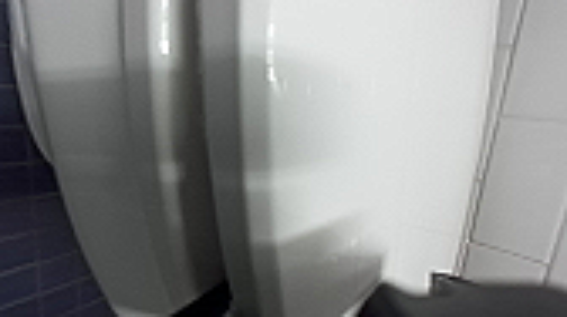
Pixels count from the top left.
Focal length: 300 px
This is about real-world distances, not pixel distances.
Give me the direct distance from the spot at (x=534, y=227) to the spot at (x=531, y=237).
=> 0.5 inches
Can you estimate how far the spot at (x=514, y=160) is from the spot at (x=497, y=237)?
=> 3.9 inches
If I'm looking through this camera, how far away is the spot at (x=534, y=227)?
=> 13.8 inches
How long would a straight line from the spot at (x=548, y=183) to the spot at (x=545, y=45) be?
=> 6.2 inches
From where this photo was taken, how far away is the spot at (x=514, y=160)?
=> 14.2 inches
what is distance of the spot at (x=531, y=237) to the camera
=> 13.9 inches
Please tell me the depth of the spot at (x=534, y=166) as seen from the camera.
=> 13.7 inches
